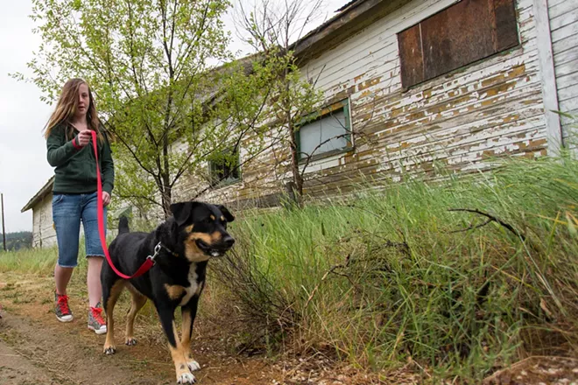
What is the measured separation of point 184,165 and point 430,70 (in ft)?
14.2

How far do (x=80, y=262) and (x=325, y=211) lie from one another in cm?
653

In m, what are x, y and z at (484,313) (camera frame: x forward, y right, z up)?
(2.12, 1.04, -0.64)

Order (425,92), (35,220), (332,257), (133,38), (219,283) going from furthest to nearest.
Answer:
(35,220) > (425,92) > (133,38) > (219,283) > (332,257)

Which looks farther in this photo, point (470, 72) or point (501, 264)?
point (470, 72)

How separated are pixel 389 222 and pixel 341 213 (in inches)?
42.5

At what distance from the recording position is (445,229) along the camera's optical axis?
264 cm

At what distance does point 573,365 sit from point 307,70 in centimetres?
839

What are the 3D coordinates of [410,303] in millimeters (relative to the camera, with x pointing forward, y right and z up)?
(2496, 758, -693)

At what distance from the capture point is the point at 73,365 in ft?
9.71

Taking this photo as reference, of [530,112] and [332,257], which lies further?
[530,112]

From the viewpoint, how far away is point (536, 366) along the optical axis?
74.4 inches

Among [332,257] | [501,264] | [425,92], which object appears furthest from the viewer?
[425,92]

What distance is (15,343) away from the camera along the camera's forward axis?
3.48 metres

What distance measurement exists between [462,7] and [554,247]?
5315mm

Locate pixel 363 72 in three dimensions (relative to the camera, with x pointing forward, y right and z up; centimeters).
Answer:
(795, 149, 240)

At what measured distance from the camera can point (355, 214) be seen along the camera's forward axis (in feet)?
12.5

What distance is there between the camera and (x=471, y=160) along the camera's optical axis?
6.13m

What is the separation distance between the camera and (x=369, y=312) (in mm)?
2611

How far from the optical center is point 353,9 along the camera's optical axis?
764cm

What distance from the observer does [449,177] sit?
11.2ft

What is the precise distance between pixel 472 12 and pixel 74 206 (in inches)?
238

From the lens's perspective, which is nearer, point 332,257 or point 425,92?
point 332,257
